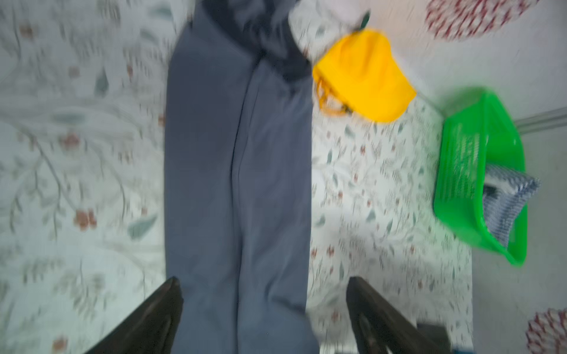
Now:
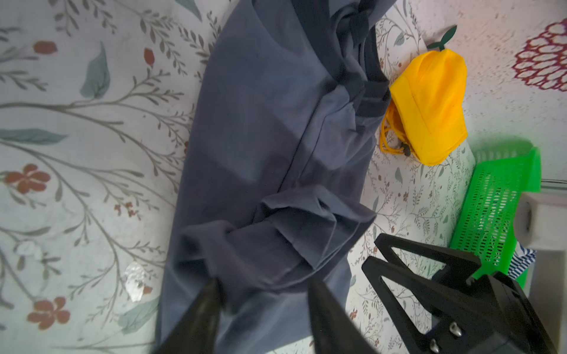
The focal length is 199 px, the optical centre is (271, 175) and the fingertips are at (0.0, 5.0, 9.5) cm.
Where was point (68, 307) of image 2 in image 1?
[96, 218]
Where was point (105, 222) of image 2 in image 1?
[113, 167]
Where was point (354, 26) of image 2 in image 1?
[264, 23]
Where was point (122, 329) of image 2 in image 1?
[130, 236]
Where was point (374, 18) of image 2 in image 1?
[277, 16]
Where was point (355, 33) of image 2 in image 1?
[265, 27]
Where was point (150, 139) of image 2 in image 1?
[136, 114]
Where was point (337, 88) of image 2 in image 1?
[260, 63]
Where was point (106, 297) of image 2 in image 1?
[117, 213]
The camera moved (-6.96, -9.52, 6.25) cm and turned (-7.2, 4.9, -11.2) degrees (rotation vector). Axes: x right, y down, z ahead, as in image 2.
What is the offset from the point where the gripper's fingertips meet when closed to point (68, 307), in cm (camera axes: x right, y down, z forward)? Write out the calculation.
Match in image 1: (96, 218)
Lens distortion: small
Corrected for the turn = (96, 218) rotated by (7.2, -4.9, 11.2) degrees = (62, 156)
Parallax in y = 156 - 307 = -151 px
Pixels from centre = 156 - 175 = -19 px
Depth = (focal length * move down - pixels from centre * move ahead) / parallax = (199 * (-9.52) - (-19) * 6.25) / (-151) = (-1894.48 - (-118.75)) / (-151) = -1775.73 / (-151) = 11.8 cm
Right of the camera ≈ -12.1 cm
Down from the camera ≈ 7.5 cm
Offset = (right, down, depth) - fingertips = (-12.1, 7.5, 11.8) - (0.0, 5.0, 9.5) = (-12.1, 2.5, 2.3) cm
Between the fingers? no
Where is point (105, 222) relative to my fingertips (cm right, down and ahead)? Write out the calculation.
Match in image 1: (113, 167)
Lens distortion: small
Corrected for the turn = (113, 167) rotated by (7.2, -4.9, 11.2) degrees = (87, 105)
Parallax in y = 105 - 222 = -117 px
Pixels from centre = 105 - 175 = -70 px
Depth = (focal length * move down - pixels from centre * move ahead) / parallax = (199 * (-9.52) - (-70) * 6.25) / (-117) = (-1894.48 - (-437.5)) / (-117) = -1456.98 / (-117) = 12.5 cm
Right of the camera = (x - centre x) * depth / focal length = (105 - 271) * 12.5 / 199 = -10.4 cm
Down from the camera = (y - centre y) * depth / focal length = (222 - 175) * 12.5 / 199 = 3.0 cm
Offset = (right, down, depth) - fingertips = (-10.4, 3.0, 12.5) - (0.0, 5.0, 9.5) = (-10.4, -2.0, 3.0) cm
Between the fingers? no
